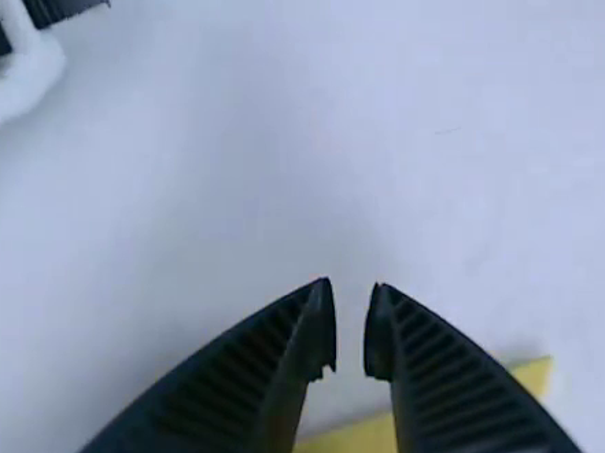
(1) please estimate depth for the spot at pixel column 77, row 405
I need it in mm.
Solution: 182 millimeters
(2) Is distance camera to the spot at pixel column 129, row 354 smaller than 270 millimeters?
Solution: Yes
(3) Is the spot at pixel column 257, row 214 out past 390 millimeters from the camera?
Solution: No
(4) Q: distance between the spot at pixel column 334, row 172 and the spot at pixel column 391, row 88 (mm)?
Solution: 37 millimeters
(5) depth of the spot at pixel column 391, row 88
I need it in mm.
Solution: 204 millimeters
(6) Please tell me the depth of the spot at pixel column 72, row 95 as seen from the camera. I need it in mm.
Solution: 218 millimeters
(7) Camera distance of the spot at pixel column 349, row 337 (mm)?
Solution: 179 millimeters
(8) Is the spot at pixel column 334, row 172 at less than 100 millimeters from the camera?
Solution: No
